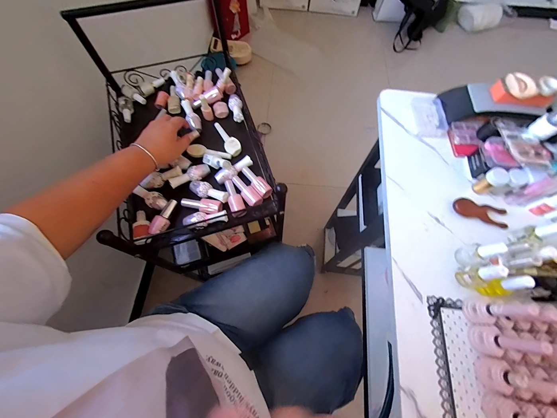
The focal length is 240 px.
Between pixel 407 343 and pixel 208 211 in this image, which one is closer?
pixel 407 343

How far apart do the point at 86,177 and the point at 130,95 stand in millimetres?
371

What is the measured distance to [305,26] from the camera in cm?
187.7

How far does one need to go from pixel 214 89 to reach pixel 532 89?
2.131 feet

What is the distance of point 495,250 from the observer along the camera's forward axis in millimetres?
342

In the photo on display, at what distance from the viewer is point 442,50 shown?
176.9 centimetres

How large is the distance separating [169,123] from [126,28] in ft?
0.921

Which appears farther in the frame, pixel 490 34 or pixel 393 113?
pixel 490 34

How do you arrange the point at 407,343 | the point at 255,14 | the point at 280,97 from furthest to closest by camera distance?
the point at 255,14 → the point at 280,97 → the point at 407,343

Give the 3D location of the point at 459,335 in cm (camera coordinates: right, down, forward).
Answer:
(26.6, 18.6, 35.5)

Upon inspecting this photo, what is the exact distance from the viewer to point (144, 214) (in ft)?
1.713

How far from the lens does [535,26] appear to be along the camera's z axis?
5.916 feet

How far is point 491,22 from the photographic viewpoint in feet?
5.689

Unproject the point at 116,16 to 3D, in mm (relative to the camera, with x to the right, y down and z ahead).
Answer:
(-356, -423, 533)

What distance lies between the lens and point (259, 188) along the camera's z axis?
0.525 meters

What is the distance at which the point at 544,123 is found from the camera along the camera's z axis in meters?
0.418

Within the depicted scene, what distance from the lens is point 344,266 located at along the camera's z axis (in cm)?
100.1

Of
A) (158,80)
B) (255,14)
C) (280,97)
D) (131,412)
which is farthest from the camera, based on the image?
(255,14)

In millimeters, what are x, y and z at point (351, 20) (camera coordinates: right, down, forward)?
(535, -1374, 1767)

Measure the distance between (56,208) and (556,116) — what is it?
0.816m

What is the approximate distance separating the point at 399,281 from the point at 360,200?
1.067 ft

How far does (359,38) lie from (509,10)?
111.7cm

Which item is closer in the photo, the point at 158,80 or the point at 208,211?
the point at 208,211
